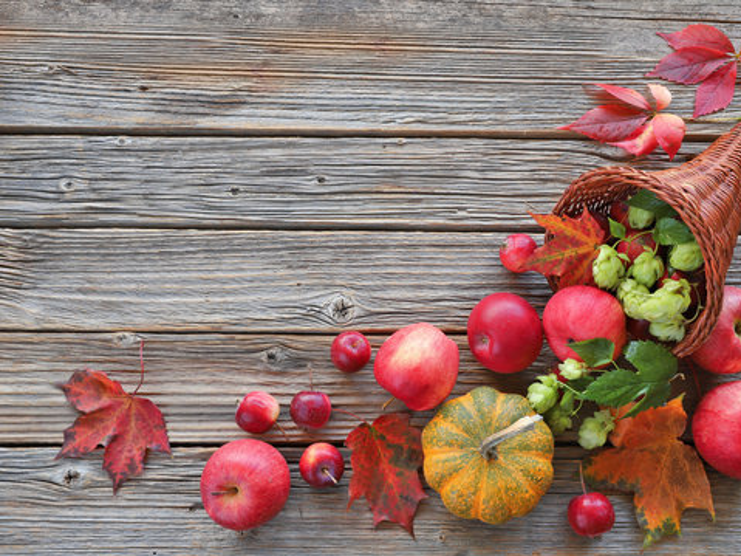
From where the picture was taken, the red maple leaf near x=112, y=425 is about 698 millimeters away.
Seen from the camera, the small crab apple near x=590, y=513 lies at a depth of 675 millimeters.
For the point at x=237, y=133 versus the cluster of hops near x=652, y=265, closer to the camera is the cluster of hops near x=652, y=265.
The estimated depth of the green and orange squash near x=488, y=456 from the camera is 652 millimeters.
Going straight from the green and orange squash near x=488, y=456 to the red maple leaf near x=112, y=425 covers 281 millimeters.
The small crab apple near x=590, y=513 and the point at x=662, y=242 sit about 202 millimeters from each other.
